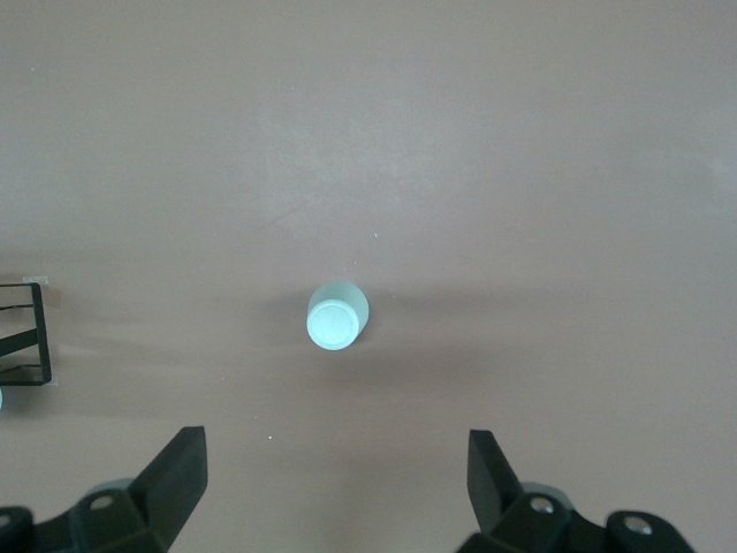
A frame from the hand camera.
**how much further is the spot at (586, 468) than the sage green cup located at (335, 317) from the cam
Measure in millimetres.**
114

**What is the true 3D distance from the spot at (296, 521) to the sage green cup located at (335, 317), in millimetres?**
323

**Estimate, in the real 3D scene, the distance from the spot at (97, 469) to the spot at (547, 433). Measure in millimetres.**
605

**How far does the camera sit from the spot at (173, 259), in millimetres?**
557

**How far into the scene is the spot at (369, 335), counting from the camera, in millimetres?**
569

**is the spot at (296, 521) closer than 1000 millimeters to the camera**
Yes.

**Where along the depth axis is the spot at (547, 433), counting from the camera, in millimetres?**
586

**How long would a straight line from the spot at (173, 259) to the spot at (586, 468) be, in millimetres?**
606

